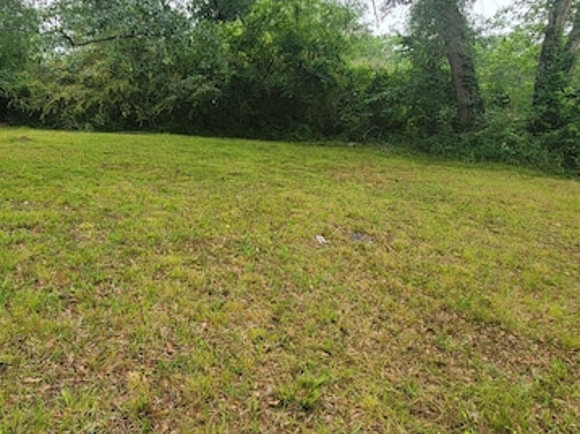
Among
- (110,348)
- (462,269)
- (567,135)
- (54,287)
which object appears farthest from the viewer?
(567,135)

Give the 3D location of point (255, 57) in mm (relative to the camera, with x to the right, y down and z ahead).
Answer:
(-877, -3828, 8812)

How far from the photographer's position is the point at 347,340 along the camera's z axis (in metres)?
1.96

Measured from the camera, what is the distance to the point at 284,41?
864cm

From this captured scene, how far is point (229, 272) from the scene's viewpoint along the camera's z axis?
2373 mm

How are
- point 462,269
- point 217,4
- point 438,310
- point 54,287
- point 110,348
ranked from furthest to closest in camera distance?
point 217,4
point 462,269
point 438,310
point 54,287
point 110,348

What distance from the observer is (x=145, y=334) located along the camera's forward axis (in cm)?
174

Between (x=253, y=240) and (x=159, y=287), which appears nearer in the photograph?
(x=159, y=287)

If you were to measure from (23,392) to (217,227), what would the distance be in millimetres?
1778

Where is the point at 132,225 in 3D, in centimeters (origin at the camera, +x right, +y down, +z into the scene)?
(-120, 6, 277)

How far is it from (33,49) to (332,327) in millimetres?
5926

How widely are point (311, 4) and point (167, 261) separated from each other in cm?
792

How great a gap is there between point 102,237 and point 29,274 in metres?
0.61

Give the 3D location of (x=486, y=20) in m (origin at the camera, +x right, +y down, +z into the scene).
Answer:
(3.38, -3.52, 7.13)

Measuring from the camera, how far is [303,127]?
9.57m

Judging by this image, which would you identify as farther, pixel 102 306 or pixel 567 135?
pixel 567 135

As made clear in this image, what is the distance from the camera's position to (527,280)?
2.78m

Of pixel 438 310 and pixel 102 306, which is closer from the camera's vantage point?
pixel 102 306

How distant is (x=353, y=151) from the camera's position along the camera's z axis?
7.92m

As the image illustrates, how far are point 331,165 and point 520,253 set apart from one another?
3110 mm

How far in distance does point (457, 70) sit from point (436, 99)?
74cm

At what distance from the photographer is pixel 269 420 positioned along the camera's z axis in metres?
1.48

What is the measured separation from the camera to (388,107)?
910 cm
